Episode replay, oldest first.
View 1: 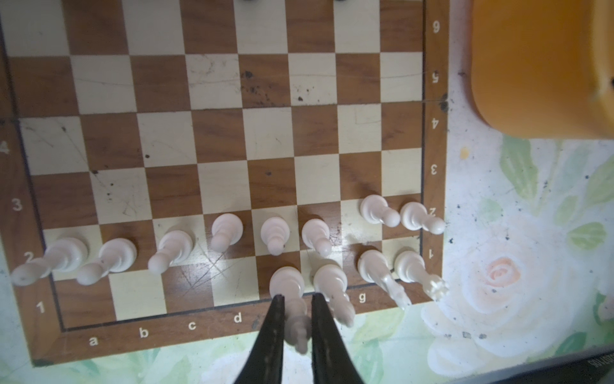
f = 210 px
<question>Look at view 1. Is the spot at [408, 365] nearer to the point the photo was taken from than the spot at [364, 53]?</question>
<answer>No.</answer>
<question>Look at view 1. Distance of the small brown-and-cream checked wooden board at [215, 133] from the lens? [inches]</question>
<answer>4.4 inches.</answer>
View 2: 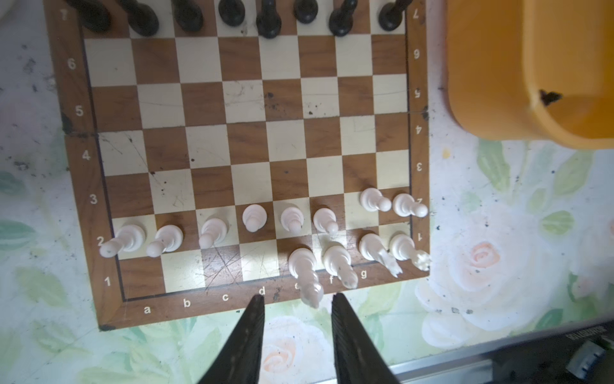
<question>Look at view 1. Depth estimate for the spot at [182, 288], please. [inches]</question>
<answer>4.7 inches.</answer>
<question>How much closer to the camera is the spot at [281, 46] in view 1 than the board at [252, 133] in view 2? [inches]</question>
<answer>1.2 inches.</answer>
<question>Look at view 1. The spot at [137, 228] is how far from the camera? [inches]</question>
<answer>4.4 inches.</answer>
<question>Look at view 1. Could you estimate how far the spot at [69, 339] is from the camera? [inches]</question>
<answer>4.5 inches.</answer>
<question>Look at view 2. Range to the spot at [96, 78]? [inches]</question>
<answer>5.1 inches.</answer>
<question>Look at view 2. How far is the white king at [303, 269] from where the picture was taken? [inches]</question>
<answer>5.4 inches.</answer>
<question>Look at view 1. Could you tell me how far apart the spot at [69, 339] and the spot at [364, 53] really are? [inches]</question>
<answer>8.5 inches.</answer>
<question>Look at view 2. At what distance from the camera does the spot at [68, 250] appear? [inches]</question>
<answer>5.9 inches.</answer>
